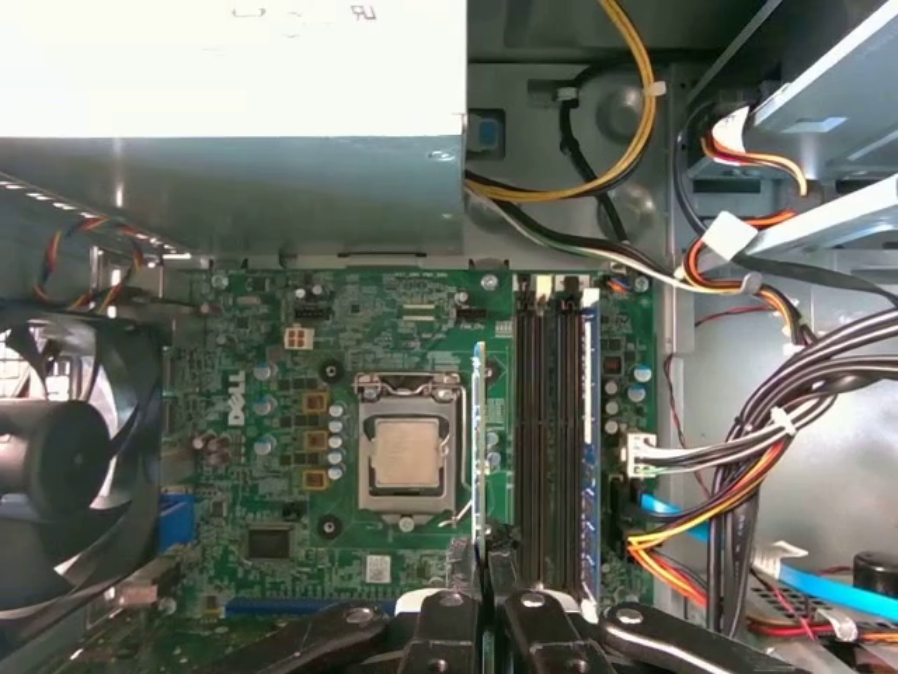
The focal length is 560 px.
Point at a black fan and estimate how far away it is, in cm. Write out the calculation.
Position in the image: (79, 445)
Edges: (80, 315), (80, 603)
Apparent size = 603 - 315 = 288 px
True size ~ 9.3 cm
Depth = focal length * true size / apparent size = 560 * 9.3 / 288 = 18.1 cm
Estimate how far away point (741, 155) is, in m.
0.210
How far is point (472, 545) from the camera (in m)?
0.139
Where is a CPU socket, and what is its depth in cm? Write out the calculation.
Position in the image: (413, 413)
Edges: (410, 374), (414, 518)
Apparent size = sqrt((414 - 410)**2 + (518 - 374)**2) = 144 px
True size ~ 6.9 cm
Depth = focal length * true size / apparent size = 560 * 6.9 / 144 = 26.8 cm
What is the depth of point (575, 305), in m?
0.256
